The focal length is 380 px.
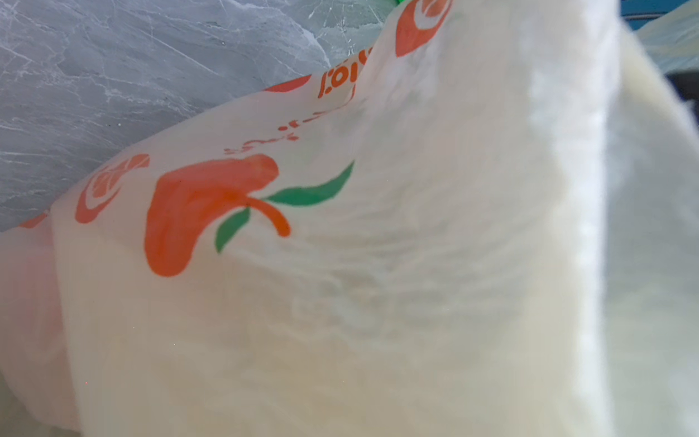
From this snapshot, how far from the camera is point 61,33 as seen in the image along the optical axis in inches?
10.23

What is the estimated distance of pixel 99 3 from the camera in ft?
0.92

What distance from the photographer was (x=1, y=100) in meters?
0.23

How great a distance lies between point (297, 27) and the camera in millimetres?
374

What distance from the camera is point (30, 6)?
10.06 inches

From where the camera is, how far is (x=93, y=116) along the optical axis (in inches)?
9.93

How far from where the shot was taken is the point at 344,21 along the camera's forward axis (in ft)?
1.34

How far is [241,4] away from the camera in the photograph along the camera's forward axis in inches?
13.74

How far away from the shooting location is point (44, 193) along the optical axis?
0.22m

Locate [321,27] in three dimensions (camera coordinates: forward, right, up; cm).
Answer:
(39.0, -3.0, 17.7)

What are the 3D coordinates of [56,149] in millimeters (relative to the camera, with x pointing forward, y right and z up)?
(234, -192, 42)
